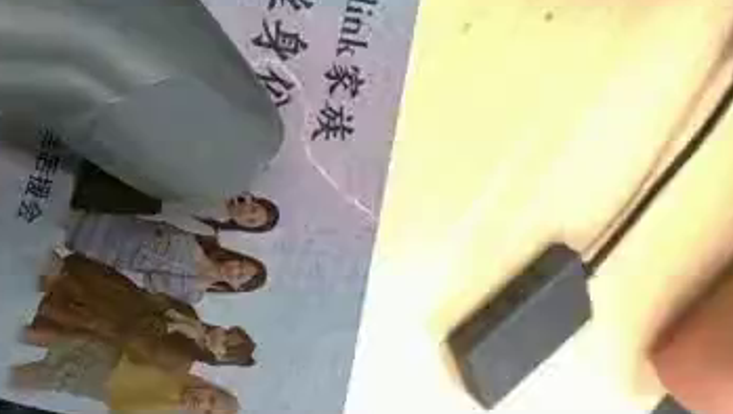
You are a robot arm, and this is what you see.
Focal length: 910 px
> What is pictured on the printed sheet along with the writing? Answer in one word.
People
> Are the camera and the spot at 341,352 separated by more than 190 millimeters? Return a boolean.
False
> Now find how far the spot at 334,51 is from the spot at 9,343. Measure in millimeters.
That's roughly 59 millimeters.
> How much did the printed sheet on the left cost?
Can't tell from the photo.
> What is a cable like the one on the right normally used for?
It is normally used to carry power or signals.
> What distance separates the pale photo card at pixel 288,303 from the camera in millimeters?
118 millimeters.
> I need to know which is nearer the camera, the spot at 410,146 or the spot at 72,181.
The spot at 72,181, it seems.
